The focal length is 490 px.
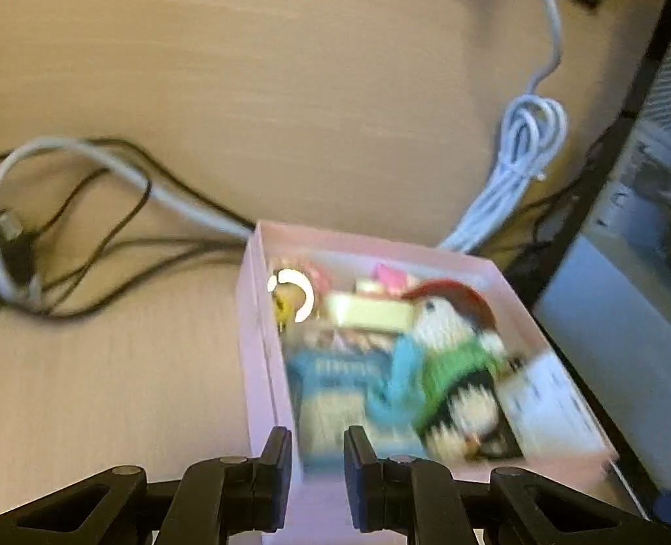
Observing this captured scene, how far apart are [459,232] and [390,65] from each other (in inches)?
6.26

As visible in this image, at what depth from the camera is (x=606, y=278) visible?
335 mm

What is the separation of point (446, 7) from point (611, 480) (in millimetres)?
374

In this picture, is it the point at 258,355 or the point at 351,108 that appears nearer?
the point at 258,355

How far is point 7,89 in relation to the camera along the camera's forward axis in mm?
241

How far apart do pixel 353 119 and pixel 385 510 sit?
296 millimetres

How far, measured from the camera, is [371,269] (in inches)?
13.96

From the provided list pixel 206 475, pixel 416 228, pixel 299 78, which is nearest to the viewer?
pixel 206 475

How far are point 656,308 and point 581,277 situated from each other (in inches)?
3.00

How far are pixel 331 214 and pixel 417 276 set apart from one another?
8.3 centimetres

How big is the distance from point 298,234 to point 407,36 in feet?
0.527

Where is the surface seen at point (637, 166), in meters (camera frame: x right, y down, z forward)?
(0.223, -0.084, 0.309)

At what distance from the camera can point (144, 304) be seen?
1.046 feet

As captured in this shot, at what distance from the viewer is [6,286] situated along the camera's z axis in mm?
224

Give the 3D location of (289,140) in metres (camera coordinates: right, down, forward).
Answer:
(-0.032, -0.094, 0.338)

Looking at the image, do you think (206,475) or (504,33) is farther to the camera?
(504,33)

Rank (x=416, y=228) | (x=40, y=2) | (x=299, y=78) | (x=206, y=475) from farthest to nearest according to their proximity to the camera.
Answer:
1. (x=416, y=228)
2. (x=299, y=78)
3. (x=40, y=2)
4. (x=206, y=475)

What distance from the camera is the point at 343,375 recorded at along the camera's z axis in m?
0.258

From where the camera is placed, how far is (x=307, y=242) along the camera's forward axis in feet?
1.093

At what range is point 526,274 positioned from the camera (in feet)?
1.338

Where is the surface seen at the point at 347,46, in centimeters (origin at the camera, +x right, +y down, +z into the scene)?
(0.9, -15.3, 30.8)

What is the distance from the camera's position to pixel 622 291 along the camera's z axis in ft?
1.053

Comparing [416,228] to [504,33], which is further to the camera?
[416,228]
